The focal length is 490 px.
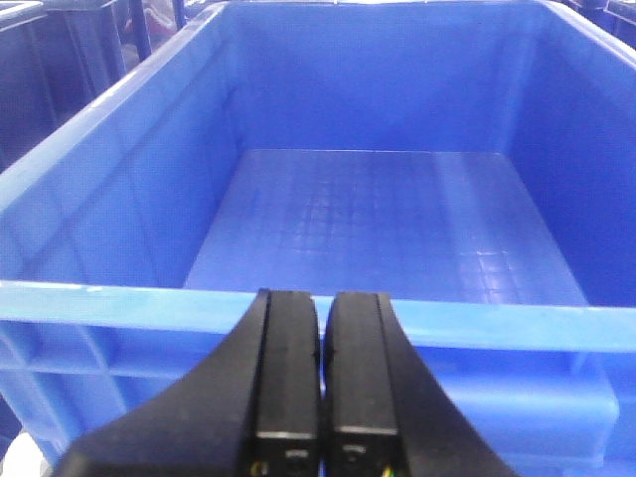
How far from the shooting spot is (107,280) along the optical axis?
0.26m

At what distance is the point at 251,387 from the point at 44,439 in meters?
0.18

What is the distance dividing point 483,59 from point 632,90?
0.651ft

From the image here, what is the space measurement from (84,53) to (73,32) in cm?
2.6

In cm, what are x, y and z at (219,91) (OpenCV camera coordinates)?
(-8.0, -11.4, 44.9)

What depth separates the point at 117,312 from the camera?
0.15 metres

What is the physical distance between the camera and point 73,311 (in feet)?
0.49

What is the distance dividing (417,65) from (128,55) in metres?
0.40

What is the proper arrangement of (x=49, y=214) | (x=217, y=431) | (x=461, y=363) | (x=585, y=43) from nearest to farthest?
(x=217, y=431) → (x=461, y=363) → (x=49, y=214) → (x=585, y=43)

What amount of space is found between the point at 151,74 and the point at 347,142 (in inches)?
10.87

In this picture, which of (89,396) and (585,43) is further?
(585,43)

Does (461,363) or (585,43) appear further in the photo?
(585,43)

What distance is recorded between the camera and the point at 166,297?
15.3 centimetres

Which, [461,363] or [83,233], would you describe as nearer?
[461,363]

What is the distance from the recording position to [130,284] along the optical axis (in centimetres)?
28.7

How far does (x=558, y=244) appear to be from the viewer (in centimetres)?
40.0

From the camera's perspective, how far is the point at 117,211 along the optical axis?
0.879ft

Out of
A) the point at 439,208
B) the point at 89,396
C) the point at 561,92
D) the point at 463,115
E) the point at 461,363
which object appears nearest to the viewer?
the point at 461,363

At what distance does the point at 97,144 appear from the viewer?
247mm

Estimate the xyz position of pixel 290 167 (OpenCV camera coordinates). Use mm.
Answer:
(-17, -53, 526)

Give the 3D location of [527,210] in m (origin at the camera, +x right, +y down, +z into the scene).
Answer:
(0.201, -0.006, 0.449)

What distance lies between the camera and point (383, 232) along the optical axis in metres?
0.43

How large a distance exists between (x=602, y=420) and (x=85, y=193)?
226 millimetres
